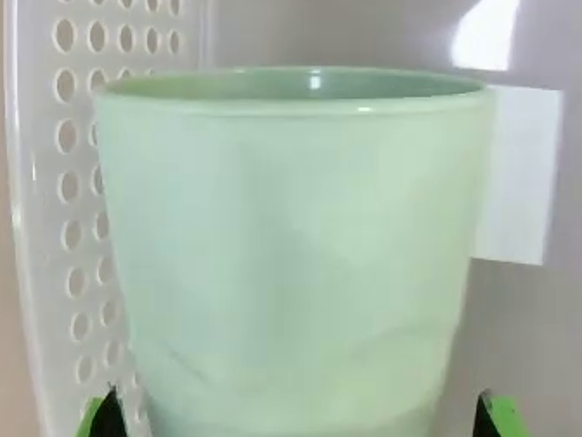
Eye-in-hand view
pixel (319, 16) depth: 8 inches
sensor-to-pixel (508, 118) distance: 7 inches
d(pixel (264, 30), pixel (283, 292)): 5 inches
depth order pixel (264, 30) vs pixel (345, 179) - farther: pixel (264, 30)
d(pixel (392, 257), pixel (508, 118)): 4 inches
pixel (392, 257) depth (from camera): 4 inches
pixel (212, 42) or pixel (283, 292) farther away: pixel (212, 42)
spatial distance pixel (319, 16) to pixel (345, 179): 5 inches
